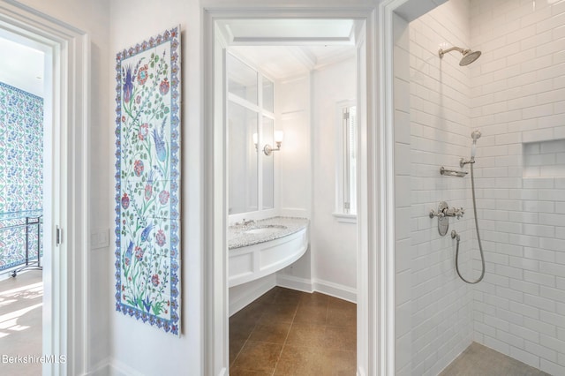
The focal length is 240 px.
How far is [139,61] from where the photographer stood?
4.66 feet

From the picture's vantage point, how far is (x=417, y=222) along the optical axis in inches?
57.2

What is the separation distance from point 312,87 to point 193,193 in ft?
7.74

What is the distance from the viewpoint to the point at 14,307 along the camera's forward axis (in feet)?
8.59

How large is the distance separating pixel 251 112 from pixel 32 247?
446 centimetres

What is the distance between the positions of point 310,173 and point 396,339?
6.85 ft

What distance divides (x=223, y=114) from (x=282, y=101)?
6.64ft

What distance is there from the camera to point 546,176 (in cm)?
168

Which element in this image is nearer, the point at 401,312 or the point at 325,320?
the point at 401,312

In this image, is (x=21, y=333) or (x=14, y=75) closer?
(x=21, y=333)

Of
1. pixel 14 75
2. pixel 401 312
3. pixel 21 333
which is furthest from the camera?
pixel 14 75

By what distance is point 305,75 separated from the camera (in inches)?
121

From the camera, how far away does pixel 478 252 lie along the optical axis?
192 centimetres

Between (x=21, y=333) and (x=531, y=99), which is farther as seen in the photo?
(x=21, y=333)

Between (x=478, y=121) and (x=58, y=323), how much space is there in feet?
10.6

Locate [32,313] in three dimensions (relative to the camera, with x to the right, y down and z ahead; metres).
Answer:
(-2.64, 1.33, 2.51)

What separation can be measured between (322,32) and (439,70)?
0.90m

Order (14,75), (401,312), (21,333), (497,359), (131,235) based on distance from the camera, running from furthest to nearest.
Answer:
(14,75) > (21,333) > (497,359) > (131,235) > (401,312)

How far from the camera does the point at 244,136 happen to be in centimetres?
275

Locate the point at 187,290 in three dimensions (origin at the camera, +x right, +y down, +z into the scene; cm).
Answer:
(-51, 56, 129)

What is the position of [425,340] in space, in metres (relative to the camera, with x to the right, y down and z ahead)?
(0.94, 1.00, 1.56)

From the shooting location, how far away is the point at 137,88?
56.3 inches

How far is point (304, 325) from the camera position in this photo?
7.45 feet
